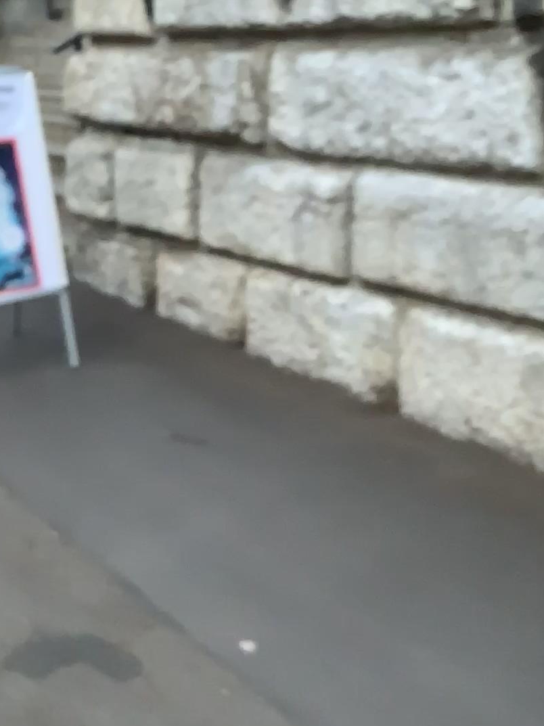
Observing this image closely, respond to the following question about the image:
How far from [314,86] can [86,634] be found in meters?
2.18

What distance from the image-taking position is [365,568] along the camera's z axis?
2860 millimetres

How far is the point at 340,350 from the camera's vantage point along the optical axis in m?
3.99

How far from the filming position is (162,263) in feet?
15.9

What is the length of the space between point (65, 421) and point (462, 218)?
4.93ft

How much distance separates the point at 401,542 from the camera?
2981mm

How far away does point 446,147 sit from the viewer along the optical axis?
3.46 meters

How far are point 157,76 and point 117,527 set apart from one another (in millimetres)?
2396

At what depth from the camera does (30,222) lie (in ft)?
13.7

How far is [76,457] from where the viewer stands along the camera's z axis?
139 inches

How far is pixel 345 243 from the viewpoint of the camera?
388 centimetres

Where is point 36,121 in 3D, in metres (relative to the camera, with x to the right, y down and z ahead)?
(-1.00, -1.02, 4.53)

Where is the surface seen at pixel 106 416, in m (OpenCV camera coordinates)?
(-0.57, 0.18, 3.85)

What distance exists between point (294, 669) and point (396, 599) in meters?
0.37

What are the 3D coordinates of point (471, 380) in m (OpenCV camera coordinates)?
(0.64, 0.05, 3.55)

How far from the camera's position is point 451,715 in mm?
2316
